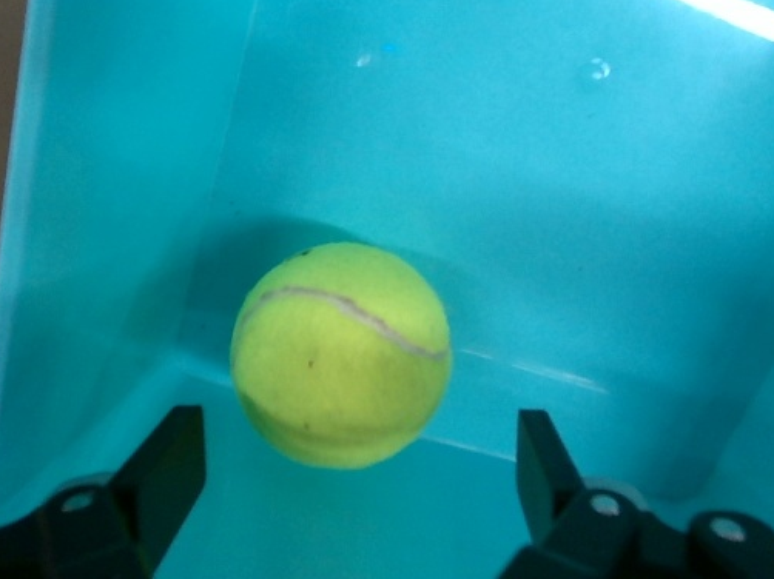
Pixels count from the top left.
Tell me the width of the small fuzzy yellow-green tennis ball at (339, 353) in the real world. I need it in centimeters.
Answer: 6.4 cm
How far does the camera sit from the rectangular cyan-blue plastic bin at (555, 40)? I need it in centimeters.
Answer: 18.7 cm
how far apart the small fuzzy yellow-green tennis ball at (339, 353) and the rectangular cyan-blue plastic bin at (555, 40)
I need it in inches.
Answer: 4.6 in
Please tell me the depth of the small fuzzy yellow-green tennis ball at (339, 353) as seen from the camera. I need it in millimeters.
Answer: 159 mm
